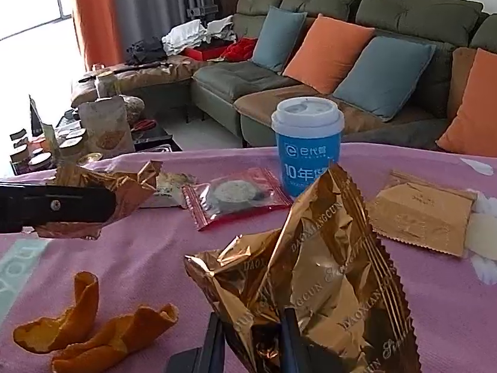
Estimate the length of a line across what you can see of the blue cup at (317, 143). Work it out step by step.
Physical size ≈ 5.1 cm
Endpoints: (278, 151), (340, 139)
Size in pixels = √((340 − 278)² + (151 − 139)²) = 63 px
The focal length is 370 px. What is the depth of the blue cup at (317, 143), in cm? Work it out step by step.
Distance = focal length × physical size ÷ size in pixels = 370 × 5.1 ÷ 63 = 30.0 cm
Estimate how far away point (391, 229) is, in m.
0.255
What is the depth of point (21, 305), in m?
0.232
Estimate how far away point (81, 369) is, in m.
0.178
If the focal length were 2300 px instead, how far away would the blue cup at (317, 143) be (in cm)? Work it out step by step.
Distance = focal length × physical size ÷ size in pixels = 2300 × 5.1 ÷ 63 = 186.2 cm
